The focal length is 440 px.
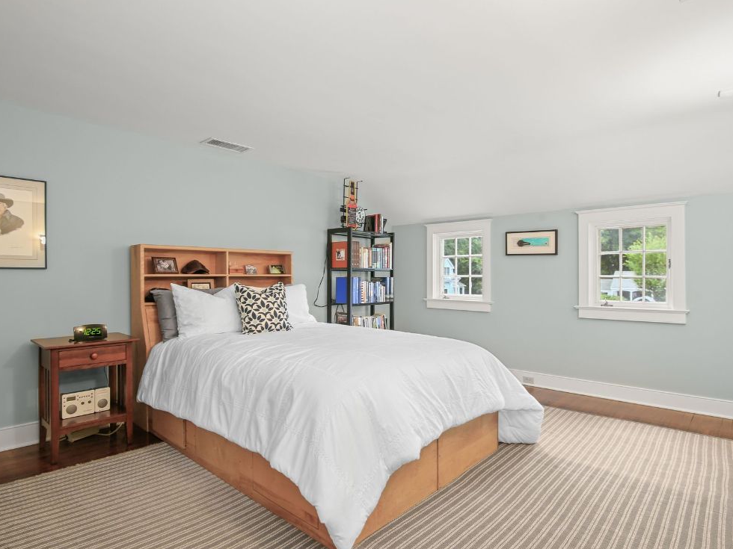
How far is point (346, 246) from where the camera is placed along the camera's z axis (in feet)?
16.8

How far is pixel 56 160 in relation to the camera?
126 inches

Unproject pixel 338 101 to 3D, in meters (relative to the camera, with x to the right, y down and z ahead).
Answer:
(-0.19, -1.14, 2.94)

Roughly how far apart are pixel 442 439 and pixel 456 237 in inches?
135

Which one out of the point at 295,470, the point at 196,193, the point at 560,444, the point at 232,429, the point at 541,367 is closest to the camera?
the point at 295,470

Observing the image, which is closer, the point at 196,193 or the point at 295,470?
the point at 295,470

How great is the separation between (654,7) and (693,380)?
322cm

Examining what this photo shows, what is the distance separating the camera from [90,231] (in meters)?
3.38

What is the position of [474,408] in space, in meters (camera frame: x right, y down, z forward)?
(0.62, 0.77, 2.57)

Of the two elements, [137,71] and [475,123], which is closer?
[137,71]

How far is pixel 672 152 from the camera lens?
361 cm

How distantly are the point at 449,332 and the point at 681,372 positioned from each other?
7.63 feet

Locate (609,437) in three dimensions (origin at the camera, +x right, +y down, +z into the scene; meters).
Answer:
(1.76, 1.19, 3.27)

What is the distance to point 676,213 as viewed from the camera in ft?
13.0

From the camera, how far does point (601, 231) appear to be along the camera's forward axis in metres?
4.48

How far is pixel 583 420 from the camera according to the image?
3625mm

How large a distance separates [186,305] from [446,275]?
3338 mm

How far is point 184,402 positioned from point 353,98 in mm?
2215

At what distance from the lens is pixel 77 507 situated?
2213 mm

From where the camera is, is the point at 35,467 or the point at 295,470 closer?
the point at 295,470

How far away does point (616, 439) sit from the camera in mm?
3226

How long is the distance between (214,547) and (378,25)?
2458 mm

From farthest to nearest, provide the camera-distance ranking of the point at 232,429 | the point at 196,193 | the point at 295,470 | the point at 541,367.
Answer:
the point at 541,367, the point at 196,193, the point at 232,429, the point at 295,470
